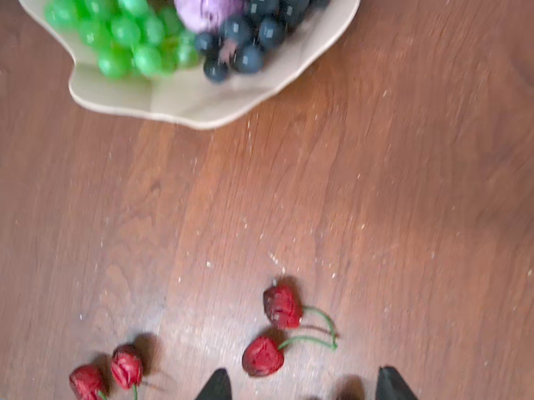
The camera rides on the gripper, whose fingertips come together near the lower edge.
Question: right of the claw: the fruit bowl at (183, 99)? (yes/no)
Answer: no

Question: How far above or below the gripper's pointing line does the fruit bowl at (183, 99) sit in the in-hand camera? [centimetres] Digits only. Use signs: + is down.
Answer: -4.4

